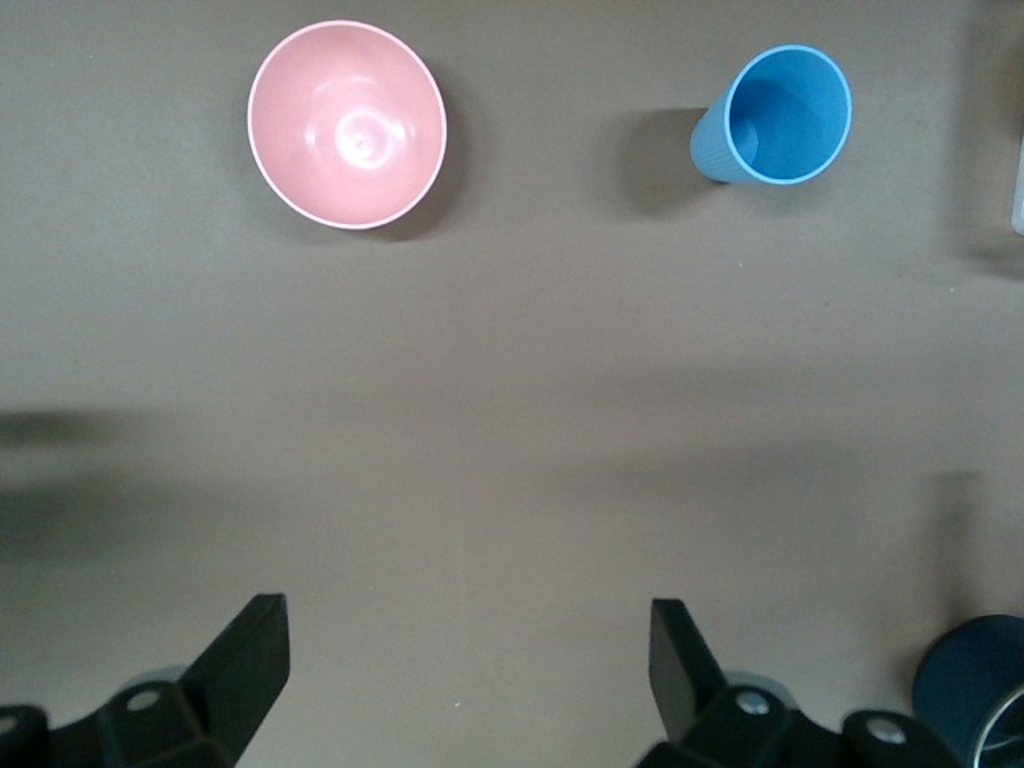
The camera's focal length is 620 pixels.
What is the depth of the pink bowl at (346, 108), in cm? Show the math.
Real span ≈ 13.5 cm
Edges: (248, 124), (445, 124)
Apparent span = 445 - 248 = 197 px
Depth = focal length × real span / apparent span = 620 × 13.5 / 197 = 42.5 cm
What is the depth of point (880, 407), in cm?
54.8
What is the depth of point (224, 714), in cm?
11.7
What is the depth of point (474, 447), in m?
0.53
